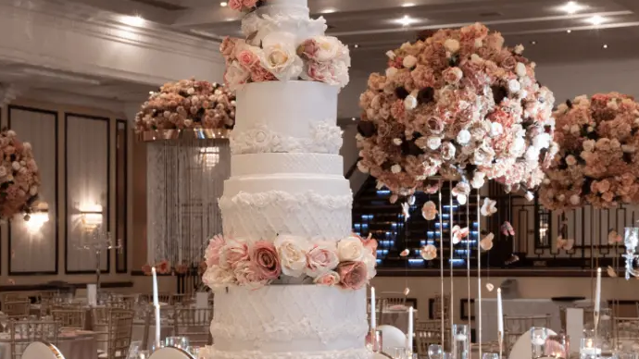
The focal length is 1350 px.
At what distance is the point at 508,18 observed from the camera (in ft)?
56.4

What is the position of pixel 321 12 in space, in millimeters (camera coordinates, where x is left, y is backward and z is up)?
(-28, -17061, 2107)

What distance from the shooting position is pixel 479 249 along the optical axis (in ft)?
22.3

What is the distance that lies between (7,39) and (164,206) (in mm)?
4710

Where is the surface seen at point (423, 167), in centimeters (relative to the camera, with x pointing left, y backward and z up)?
(-52, -671, 6)

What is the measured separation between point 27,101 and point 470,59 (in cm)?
1451

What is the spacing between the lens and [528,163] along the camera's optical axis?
6733mm

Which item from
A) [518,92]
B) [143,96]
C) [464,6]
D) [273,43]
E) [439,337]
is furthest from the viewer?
[143,96]

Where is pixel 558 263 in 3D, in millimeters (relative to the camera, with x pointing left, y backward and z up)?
(-3654, -20619, -1281)

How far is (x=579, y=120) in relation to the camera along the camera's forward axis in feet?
30.0

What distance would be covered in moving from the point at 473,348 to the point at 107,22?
25.3 ft

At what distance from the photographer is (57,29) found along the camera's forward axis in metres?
16.9

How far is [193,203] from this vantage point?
12.3m

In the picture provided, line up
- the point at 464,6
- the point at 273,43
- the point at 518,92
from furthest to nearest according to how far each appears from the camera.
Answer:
1. the point at 464,6
2. the point at 518,92
3. the point at 273,43

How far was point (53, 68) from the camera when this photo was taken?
16.8m

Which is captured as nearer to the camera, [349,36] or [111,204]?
[349,36]

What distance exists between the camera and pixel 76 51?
17196 millimetres

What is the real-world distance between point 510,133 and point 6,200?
22.8 feet

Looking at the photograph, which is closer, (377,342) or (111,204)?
(377,342)

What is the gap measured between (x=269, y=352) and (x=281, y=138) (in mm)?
507

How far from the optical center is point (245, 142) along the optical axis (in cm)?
322

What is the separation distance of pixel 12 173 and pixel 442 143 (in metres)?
6.69
